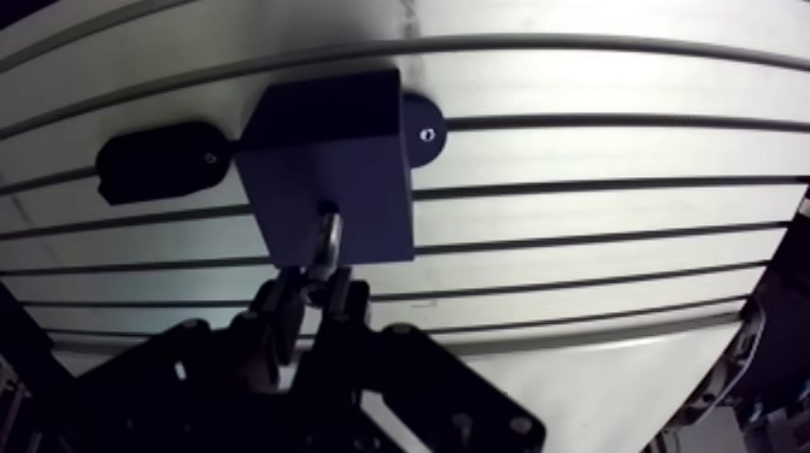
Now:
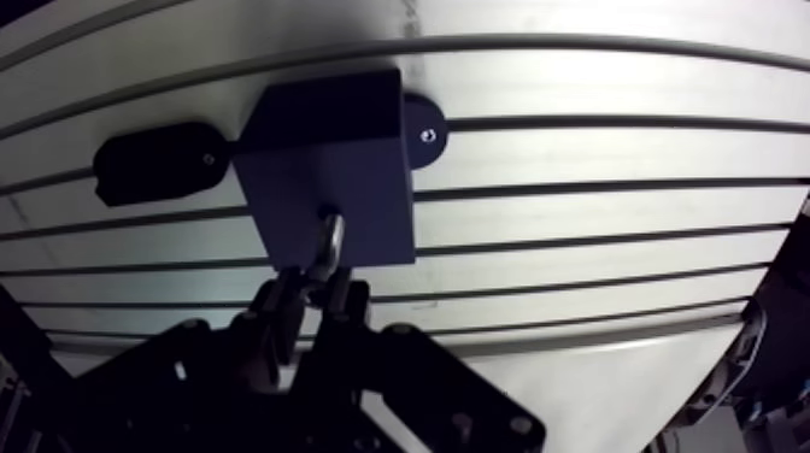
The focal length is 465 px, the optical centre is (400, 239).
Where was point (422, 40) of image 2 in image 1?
[421, 40]
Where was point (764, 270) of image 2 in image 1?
[762, 268]
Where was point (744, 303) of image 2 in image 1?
[742, 301]
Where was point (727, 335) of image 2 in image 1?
[726, 334]
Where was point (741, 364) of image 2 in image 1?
[740, 363]
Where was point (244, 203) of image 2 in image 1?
[246, 201]
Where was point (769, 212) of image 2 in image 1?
[767, 211]
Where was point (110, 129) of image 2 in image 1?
[113, 128]
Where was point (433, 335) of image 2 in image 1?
[432, 334]
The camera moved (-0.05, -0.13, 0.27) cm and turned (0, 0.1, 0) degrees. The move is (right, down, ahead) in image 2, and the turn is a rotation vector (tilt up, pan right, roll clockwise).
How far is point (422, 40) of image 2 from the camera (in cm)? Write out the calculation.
Match in image 1: (421, 40)
Lens distortion: too large to triangulate
Estimated depth ~ 22.5 cm
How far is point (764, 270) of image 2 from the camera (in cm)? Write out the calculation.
Match in image 1: (762, 268)
Lens distortion: too large to triangulate
Estimated depth ~ 34.0 cm
